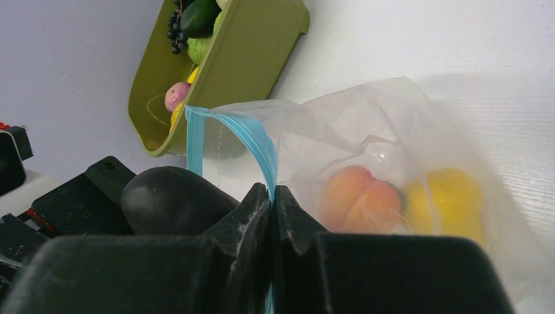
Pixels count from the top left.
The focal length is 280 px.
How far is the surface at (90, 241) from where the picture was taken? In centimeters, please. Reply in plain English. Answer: Close to 3.5cm.
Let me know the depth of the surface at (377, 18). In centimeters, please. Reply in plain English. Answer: Somewhere near 41.0cm.
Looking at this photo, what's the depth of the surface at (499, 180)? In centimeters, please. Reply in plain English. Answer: Close to 27.8cm.
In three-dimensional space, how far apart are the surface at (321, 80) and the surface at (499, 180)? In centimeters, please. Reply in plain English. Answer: Estimated: 27.9cm.
